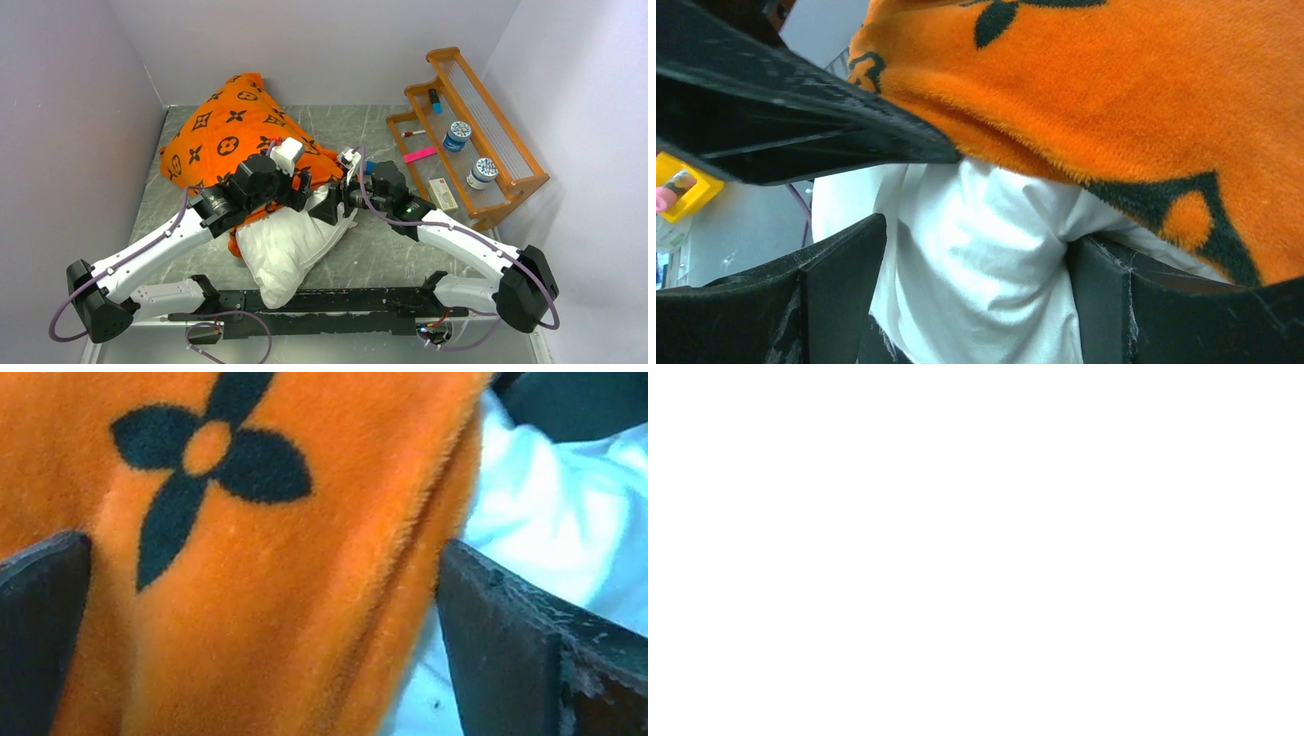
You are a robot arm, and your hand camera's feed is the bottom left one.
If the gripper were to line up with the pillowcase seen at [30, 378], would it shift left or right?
That's left.
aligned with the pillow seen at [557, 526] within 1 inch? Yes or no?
no
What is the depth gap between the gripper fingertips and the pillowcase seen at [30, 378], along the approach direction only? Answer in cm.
Something like 2.5 centimetres.
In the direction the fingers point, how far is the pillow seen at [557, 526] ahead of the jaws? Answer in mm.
Around 10 millimetres forward.
